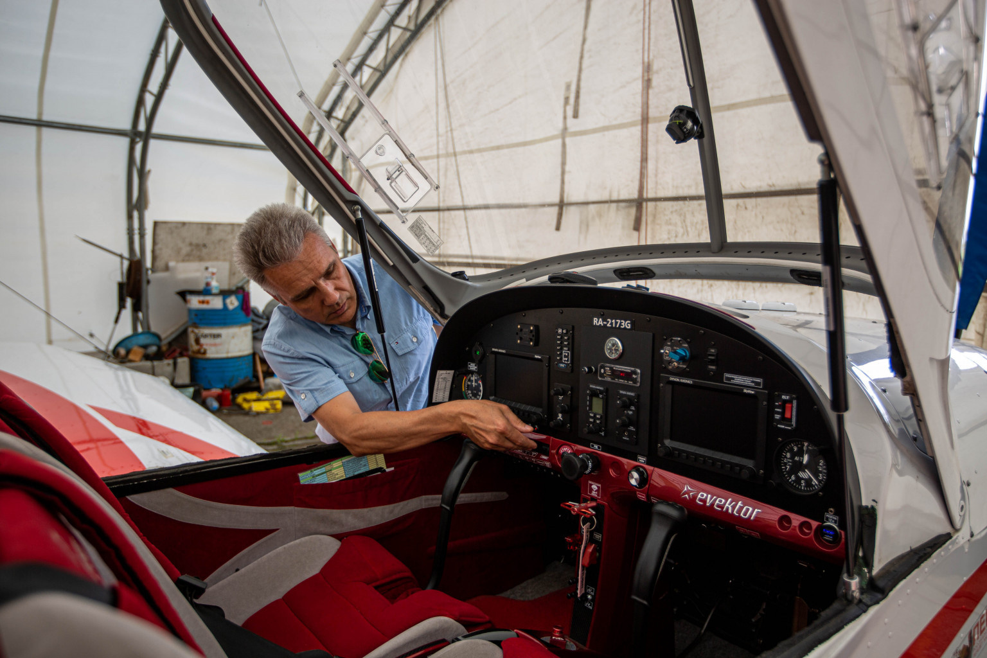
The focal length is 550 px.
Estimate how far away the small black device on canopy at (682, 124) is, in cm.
137.0
